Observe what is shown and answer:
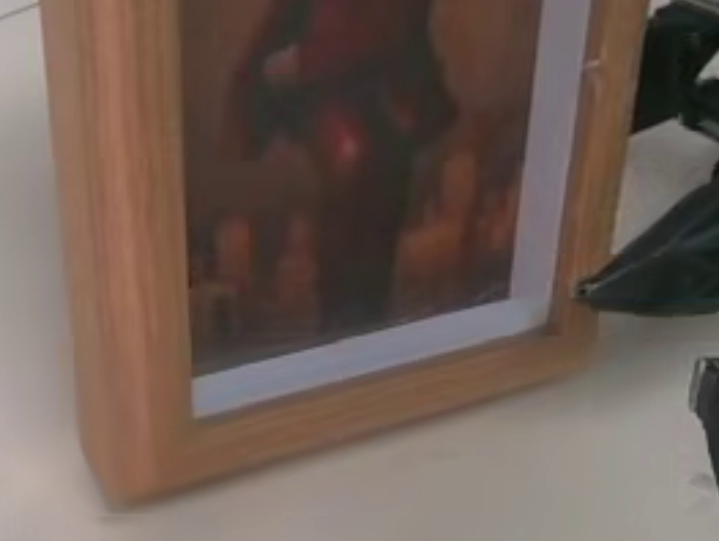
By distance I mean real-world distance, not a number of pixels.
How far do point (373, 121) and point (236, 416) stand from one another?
6.2 centimetres

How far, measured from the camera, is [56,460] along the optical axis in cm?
21.4

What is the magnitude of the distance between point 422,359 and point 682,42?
0.099 m

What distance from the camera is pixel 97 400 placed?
0.650 feet

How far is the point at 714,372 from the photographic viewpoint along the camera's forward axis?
0.107 metres

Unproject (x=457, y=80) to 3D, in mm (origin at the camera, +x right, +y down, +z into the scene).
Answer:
(18, -36, 208)

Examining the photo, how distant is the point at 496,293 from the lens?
9.27 inches

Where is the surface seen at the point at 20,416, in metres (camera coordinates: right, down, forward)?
(-0.071, 0.031, 0.219)

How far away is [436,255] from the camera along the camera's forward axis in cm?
22.4

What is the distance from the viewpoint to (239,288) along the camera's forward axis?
20.2 centimetres

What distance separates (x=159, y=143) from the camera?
17.3 cm

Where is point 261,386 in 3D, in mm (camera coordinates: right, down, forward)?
(-20, 23, 213)

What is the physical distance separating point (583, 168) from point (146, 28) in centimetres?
10.1

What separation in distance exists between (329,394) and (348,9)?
7.6 centimetres

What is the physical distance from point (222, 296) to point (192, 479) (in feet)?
0.124

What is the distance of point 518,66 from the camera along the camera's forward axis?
214 millimetres

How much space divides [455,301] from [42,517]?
9.5 centimetres

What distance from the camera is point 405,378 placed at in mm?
228
